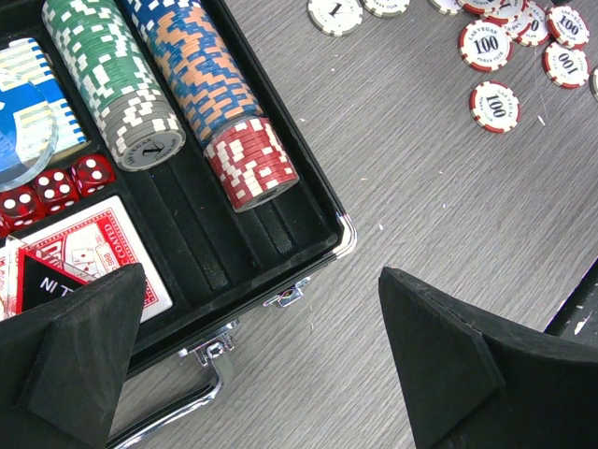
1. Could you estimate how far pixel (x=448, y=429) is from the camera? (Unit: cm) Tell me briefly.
9.6 cm, roughly.
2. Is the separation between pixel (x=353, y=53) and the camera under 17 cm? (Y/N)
N.
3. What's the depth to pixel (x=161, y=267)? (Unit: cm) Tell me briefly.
It's 20.4 cm away.
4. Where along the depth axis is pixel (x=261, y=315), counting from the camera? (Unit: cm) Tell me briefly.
Around 23.9 cm.
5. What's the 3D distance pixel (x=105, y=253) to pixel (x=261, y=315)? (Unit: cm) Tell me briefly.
Around 9.5 cm.
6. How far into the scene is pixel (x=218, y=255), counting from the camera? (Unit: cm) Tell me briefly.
Roughly 22.7 cm.
